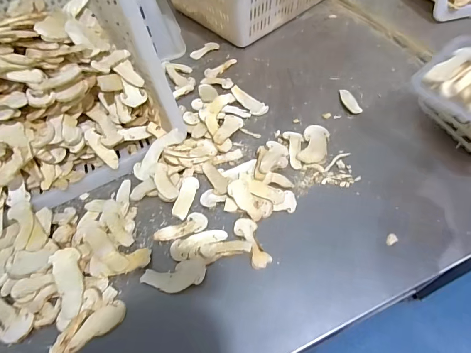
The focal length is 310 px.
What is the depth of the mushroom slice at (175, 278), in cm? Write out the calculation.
Endpoints: (140, 282), (206, 267)
Physical span ~ 9.8 cm
Apparent span = sqrt((206 - 140)**2 + (282 - 267)**2) = 68 px
Distance = focal length * physical span / apparent span = 310 * 9.8 / 68 = 44.7 cm
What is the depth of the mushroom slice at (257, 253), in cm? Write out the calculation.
Endpoints: (239, 218), (265, 267)
Physical span ~ 8.4 cm
Apparent span = sqrt((265 - 239)**2 + (267 - 218)**2) = 55 px
Distance = focal length * physical span / apparent span = 310 * 8.4 / 55 = 47.3 cm
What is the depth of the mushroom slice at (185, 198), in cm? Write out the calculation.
Endpoints: (193, 176), (176, 217)
Physical span ~ 7.4 cm
Apparent span = sqrt((193 - 176)**2 + (217 - 176)**2) = 44 px
Distance = focal length * physical span / apparent span = 310 * 7.4 / 44 = 52.1 cm
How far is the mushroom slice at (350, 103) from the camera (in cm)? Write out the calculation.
Endpoints: (340, 89), (358, 114)
Physical span ~ 6.0 cm
Apparent span = sqrt((358 - 340)**2 + (114 - 89)**2) = 31 px
Distance = focal length * physical span / apparent span = 310 * 6.0 / 31 = 60.0 cm
